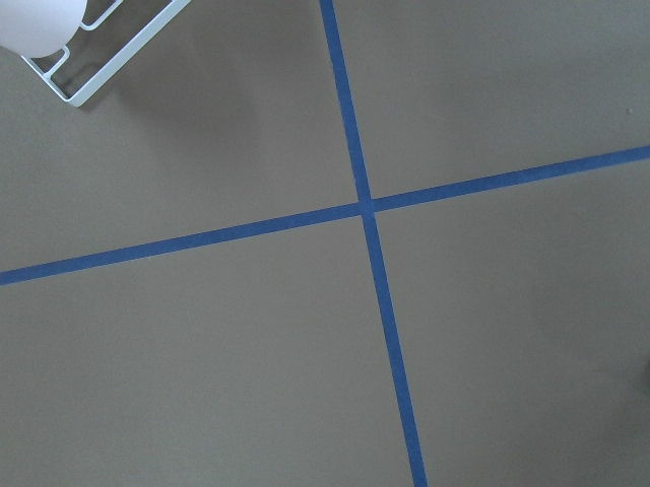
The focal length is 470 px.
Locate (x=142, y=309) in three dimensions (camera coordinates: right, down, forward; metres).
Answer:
(-0.140, 0.049, 0.363)

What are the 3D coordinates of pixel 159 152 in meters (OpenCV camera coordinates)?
(-0.127, -0.072, 0.363)

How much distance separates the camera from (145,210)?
363 millimetres

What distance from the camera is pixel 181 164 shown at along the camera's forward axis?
0.362 m

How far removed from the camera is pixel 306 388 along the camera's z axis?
0.358m

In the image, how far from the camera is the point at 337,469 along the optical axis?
357 millimetres

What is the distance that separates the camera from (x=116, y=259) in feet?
1.194

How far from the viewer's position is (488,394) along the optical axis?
353mm

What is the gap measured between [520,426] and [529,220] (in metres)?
0.154

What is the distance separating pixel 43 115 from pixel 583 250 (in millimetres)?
425

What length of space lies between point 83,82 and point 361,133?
218 mm

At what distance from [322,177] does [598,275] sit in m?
0.218

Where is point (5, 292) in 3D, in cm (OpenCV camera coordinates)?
(-24.9, 3.6, 36.7)

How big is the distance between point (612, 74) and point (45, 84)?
0.433 m

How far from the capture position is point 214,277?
0.361 metres

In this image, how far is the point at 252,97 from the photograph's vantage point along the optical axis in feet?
1.181

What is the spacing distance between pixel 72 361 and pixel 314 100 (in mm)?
274

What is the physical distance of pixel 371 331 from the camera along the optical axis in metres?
0.356
